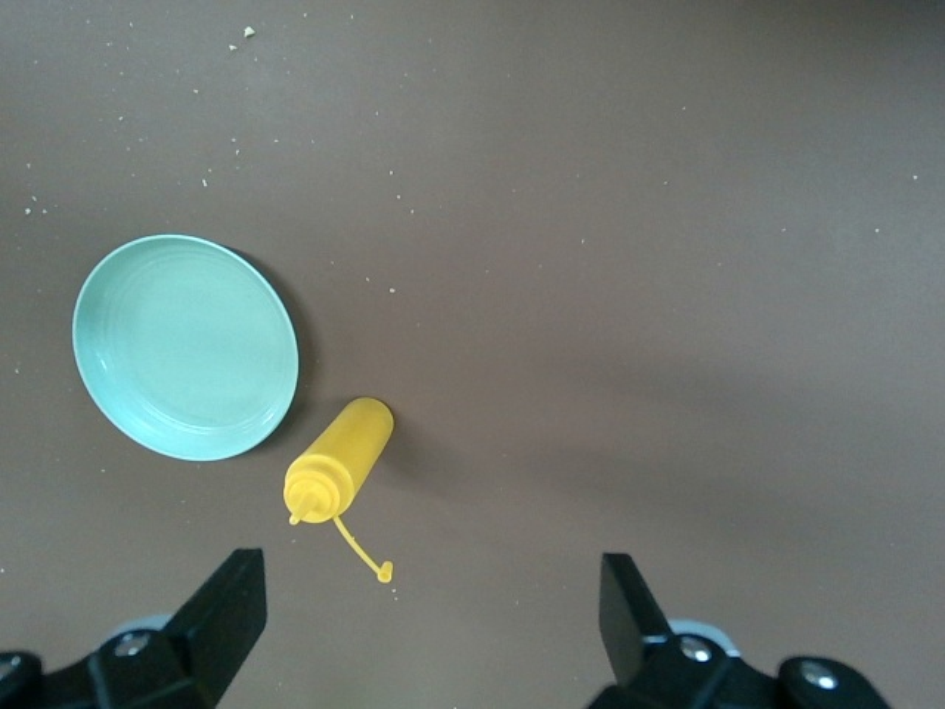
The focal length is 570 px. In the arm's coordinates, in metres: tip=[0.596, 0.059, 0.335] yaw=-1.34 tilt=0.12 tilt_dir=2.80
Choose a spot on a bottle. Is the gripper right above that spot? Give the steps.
Bottle: at (327, 476)
Where the gripper would land: (485, 342)
Gap right in the image ≈ -0.098 m
Gap up in the image ≈ -0.062 m
Image right, in the arm's axes = (cos(yaw), sin(yaw)) = (cos(-1.34), sin(-1.34)) = (0.229, -0.973)
Image up, in the arm's axes = (-sin(yaw), cos(yaw)) = (0.973, 0.229)
Move = gap right × image right + gap up × image up = -0.098 × (0.229, -0.973) + (-0.062) × (0.973, 0.229) = (-0.083, 0.081) m
Goal = tip + move = (0.596, 0.059) + (-0.083, 0.081) = (0.513, 0.140) m
Distance to move = √((-0.083)² + 0.081²) = 0.116 m
Lined up (within 0.02 m)? 0.116 ≥ 0.02, so no
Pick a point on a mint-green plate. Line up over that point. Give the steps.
Mint-green plate: at (185, 346)
Where the gripper would land: (485, 342)
Gap right in the image ≈ -0.265 m
Gap up in the image ≈ -0.004 m
Image right, in the arm's axes = (cos(yaw), sin(yaw)) = (cos(-1.34), sin(-1.34)) = (0.229, -0.973)
Image up, in the arm's axes = (-sin(yaw), cos(yaw)) = (0.973, 0.229)
Move = gap right × image right + gap up × image up = -0.265 × (0.229, -0.973) + (-0.004) × (0.973, 0.229) = (-0.065, 0.257) m
Goal = tip + move = (0.596, 0.059) + (-0.065, 0.257) = (0.531, 0.316) m
Distance to move = √((-0.065)² + 0.257²) = 0.265 m
Lined up before moving (within 0.02 m)? 0.265 ≥ 0.02, so no
